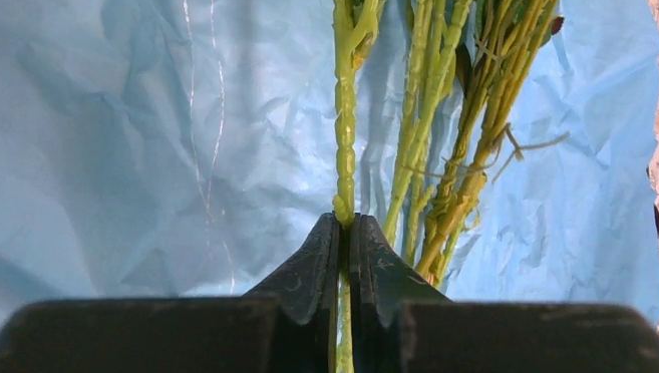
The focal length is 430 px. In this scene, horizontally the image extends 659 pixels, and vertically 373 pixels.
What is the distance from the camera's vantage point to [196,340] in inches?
1.27

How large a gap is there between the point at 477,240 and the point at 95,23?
20.7 cm

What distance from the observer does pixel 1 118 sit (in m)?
0.116

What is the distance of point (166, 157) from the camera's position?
0.156 meters

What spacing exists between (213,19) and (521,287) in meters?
0.246

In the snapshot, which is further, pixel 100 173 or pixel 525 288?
pixel 525 288

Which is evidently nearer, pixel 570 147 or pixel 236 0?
pixel 236 0

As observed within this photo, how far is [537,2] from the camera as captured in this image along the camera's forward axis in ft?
0.608

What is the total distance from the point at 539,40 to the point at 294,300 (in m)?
0.182

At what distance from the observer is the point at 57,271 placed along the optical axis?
5.20 inches

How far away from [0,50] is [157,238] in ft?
0.233

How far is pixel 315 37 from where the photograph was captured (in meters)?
0.181

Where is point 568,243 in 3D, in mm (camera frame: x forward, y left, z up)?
(298, -171, -41)

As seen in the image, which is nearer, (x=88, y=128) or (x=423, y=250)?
(x=88, y=128)

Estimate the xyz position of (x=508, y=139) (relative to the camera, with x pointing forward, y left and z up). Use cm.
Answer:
(25.6, -10.9, 2.8)

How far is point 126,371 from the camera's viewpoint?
0.103ft

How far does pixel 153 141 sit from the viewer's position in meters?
0.151

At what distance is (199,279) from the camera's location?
160 millimetres

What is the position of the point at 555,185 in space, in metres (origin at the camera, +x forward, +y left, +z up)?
(0.284, -0.154, 0.000)

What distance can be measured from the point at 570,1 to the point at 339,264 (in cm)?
26.4

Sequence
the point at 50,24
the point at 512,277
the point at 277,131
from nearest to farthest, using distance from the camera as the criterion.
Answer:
the point at 50,24
the point at 277,131
the point at 512,277

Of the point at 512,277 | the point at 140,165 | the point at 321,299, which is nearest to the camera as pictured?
the point at 321,299

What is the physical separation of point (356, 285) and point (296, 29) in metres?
0.125
